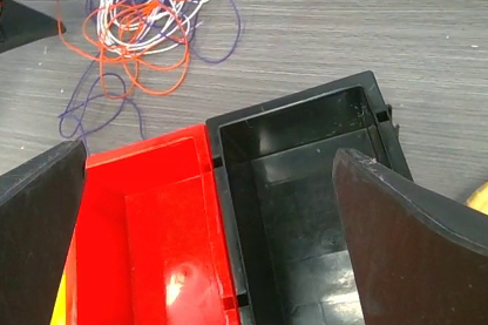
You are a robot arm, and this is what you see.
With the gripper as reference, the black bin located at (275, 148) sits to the right.
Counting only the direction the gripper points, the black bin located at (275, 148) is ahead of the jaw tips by 12.8cm.
